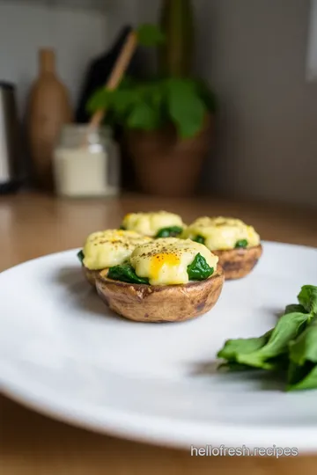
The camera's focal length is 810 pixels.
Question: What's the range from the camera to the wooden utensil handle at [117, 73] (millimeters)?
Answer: 1338 millimeters

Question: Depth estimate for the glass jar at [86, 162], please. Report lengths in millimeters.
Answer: 1320 millimeters

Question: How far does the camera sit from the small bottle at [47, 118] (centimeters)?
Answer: 142.9 centimeters

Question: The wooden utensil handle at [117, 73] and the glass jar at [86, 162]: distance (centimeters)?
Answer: 15.7 centimeters

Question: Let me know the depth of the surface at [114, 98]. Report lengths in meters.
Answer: 1.299 meters

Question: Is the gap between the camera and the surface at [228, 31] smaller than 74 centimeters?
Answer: no

